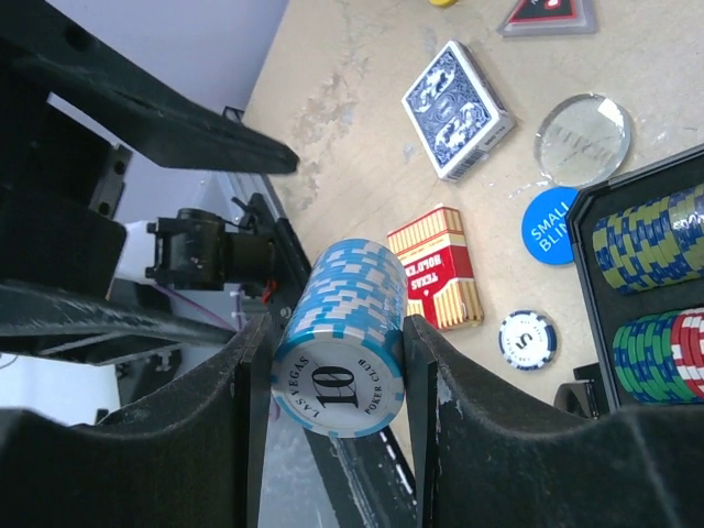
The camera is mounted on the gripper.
the spot at column 153, row 319 distance from lens: 153 mm
the spot at column 73, row 278 distance from lens: 186 mm
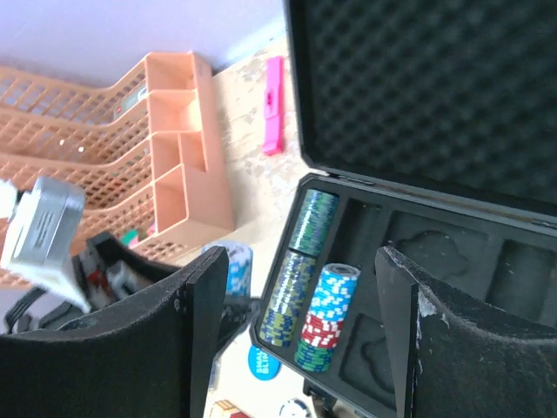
the spot at column 57, row 263 distance from lens: 208 mm
the spot at column 310, row 59 distance from lens: 384 mm
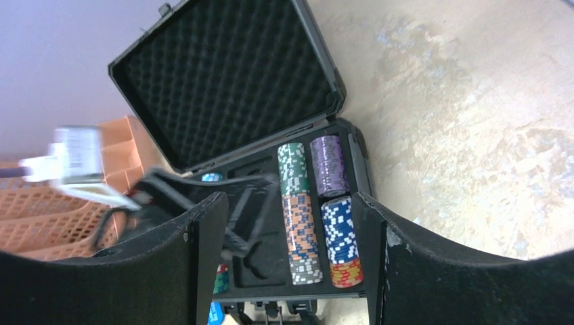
the spot at column 273, row 127 distance from lens: 426 mm
the spot at column 346, row 307 distance from lens: 372 mm
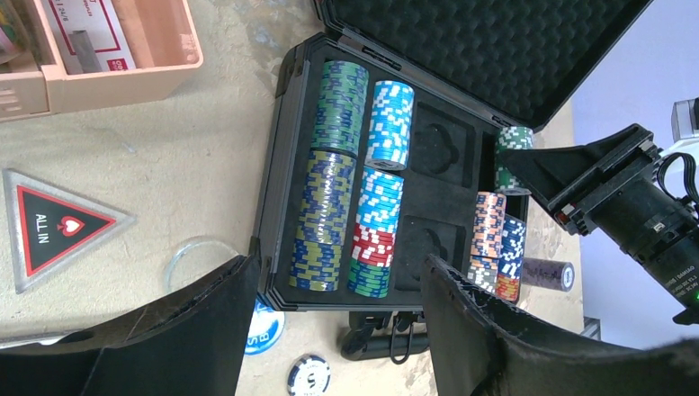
the spot at column 62, row 196 distance from lens: 236 mm
the spot at column 520, row 319 distance from lens: 83 mm
